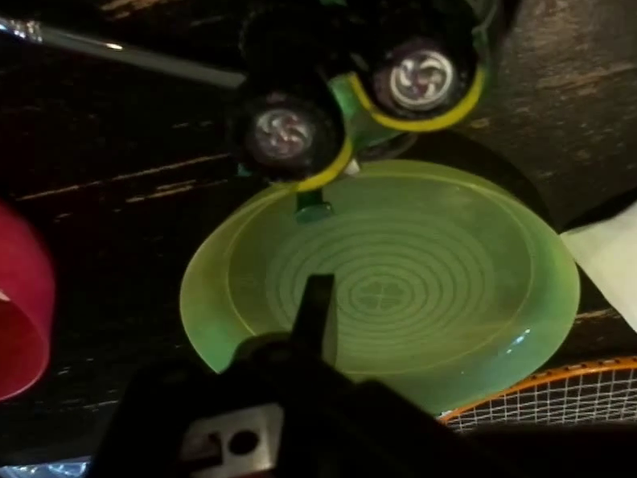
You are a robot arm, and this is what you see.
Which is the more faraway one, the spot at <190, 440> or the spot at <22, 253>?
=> spot at <22, 253>
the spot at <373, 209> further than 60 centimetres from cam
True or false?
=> false
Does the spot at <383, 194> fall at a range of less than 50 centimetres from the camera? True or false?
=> true
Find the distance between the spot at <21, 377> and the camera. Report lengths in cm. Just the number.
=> 27.2
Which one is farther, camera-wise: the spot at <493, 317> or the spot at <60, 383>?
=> spot at <60, 383>
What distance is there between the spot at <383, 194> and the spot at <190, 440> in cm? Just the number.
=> 16.0
